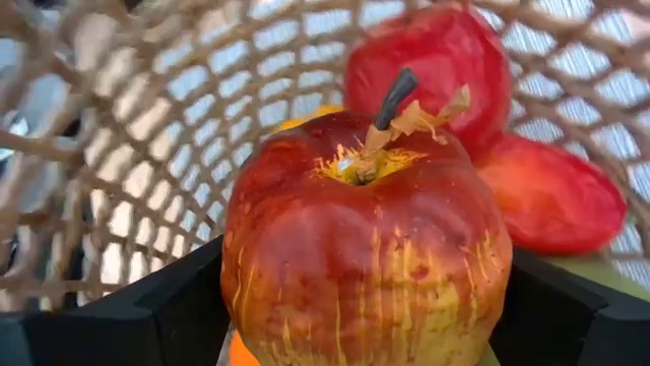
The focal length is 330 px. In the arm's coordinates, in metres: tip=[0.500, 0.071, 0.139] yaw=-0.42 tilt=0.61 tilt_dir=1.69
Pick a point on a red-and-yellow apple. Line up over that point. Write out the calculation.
Red-and-yellow apple: at (367, 253)
Going straight down, the gripper lands at: (355, 241)
Error right in the picture ≈ 0.014 m
Error up in the picture ≈ -0.001 m
Picture right, in the arm's axes = (cos(yaw), sin(yaw)) = (cos(-0.42), sin(-0.42)) = (0.913, -0.408)
Picture up, in the arm's axes = (-sin(yaw), cos(yaw)) = (0.408, 0.913)
Move = error right * picture right + error up * picture up = 0.014 * (0.913, -0.408) + (-0.001) * (0.408, 0.913) = (0.012, -0.007) m
New position = tip + move = (0.500, 0.071) + (0.012, -0.007) = (0.512, 0.064) m
Distance to move = sqrt(0.012^2 + (-0.007)^2) = 0.014 m
Already lined up (within 0.02 m)? 0.014 < 0.02, so yes
